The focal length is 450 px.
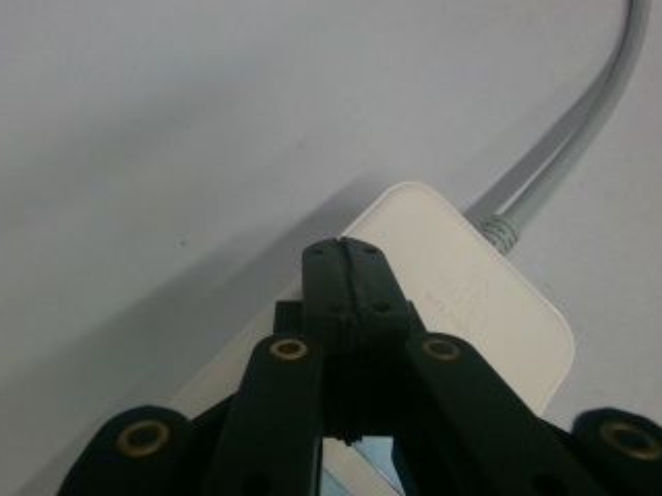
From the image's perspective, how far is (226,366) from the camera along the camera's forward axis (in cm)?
8.7

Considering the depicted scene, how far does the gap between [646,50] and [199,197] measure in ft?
0.702

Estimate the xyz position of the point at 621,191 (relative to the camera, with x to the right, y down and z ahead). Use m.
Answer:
(0.118, -0.023, 0.190)

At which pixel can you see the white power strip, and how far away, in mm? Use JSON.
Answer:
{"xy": [468, 300], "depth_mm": 127}

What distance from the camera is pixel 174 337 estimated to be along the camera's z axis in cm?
13.0

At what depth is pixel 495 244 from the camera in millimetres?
145

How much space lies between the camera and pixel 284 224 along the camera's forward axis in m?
0.148

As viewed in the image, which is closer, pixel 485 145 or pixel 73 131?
pixel 73 131

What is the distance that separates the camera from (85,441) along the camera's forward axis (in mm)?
117

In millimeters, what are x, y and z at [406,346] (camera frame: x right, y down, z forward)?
(12, 16, 74)

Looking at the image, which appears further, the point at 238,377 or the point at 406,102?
the point at 406,102

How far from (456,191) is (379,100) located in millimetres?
45

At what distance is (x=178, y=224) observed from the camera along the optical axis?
13.9cm

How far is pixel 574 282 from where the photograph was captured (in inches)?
6.81

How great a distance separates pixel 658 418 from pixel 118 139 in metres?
0.210

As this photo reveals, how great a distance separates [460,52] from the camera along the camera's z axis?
0.187 meters

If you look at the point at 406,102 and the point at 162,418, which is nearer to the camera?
the point at 162,418
